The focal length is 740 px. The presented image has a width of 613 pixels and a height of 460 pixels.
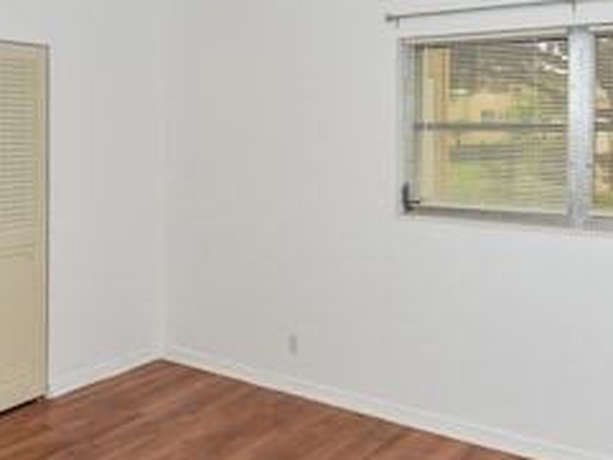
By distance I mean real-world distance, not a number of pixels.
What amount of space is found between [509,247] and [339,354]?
47.6 inches

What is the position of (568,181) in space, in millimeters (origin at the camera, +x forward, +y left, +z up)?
(3442, -1223, 225)

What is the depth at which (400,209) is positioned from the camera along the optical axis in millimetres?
3984

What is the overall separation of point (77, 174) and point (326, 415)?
2049 millimetres

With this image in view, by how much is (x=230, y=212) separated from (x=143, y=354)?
116 cm

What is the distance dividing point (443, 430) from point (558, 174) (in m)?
1.44

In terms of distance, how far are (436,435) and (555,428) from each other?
2.07 feet

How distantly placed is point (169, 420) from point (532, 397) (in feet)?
6.28

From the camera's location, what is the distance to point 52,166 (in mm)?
4303

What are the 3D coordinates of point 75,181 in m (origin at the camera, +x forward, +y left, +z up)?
(4.45, 1.38, 0.29)

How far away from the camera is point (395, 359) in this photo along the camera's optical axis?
403 centimetres

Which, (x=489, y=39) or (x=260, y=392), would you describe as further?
(x=260, y=392)

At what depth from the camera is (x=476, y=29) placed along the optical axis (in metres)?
3.65

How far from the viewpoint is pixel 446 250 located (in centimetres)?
381

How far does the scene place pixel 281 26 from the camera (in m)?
4.38

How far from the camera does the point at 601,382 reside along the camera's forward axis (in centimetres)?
334

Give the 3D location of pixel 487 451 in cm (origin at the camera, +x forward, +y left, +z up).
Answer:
(364, -89, -109)

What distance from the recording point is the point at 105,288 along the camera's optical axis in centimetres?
471

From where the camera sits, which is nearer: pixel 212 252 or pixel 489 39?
pixel 489 39

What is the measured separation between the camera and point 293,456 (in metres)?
3.59

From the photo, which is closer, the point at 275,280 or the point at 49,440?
the point at 49,440
